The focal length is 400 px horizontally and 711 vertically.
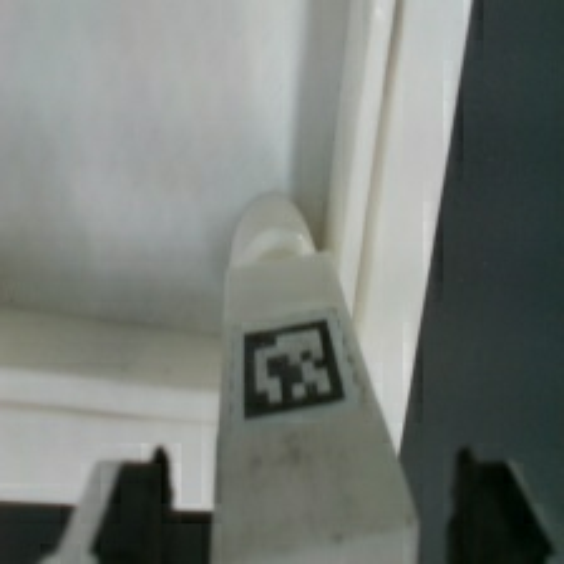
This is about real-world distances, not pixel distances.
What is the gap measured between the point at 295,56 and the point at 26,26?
8.9cm

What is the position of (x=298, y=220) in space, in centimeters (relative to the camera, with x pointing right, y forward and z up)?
(0.4, 13.8, 1.1)

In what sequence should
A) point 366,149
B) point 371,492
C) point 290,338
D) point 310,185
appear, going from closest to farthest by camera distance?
point 371,492 → point 290,338 → point 366,149 → point 310,185

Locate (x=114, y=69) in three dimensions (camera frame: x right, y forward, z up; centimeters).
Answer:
(-5.8, 13.5, 4.0)

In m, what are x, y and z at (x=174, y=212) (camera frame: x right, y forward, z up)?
(-0.041, 0.148, 0.014)

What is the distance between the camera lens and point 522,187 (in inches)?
6.53

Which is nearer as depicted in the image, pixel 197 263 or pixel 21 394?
pixel 21 394

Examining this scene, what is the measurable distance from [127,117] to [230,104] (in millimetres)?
36

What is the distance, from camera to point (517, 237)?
17.1 cm

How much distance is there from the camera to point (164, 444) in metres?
0.137

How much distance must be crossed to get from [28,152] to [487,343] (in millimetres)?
188

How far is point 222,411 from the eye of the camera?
0.253 ft

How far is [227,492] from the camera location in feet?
0.213

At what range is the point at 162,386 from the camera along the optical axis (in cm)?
13.5

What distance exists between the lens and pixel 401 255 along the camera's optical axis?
0.133 metres

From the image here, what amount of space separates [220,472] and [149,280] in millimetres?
95

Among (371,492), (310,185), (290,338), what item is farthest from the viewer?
(310,185)

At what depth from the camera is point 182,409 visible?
13.6 cm

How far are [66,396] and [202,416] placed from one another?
0.044m

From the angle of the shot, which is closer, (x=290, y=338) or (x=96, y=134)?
(x=290, y=338)

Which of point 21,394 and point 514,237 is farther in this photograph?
point 514,237

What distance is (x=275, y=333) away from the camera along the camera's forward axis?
3.61 inches

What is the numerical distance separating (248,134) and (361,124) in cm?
4.3
